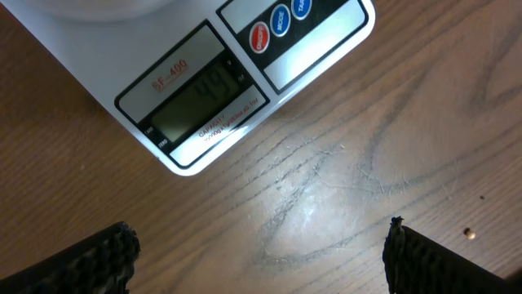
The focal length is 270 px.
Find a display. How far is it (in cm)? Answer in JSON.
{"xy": [204, 98], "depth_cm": 14.9}
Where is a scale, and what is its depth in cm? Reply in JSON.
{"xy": [191, 69], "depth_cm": 14.3}
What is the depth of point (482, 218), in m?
0.209
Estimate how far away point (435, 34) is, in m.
0.171
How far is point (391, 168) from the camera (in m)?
0.191
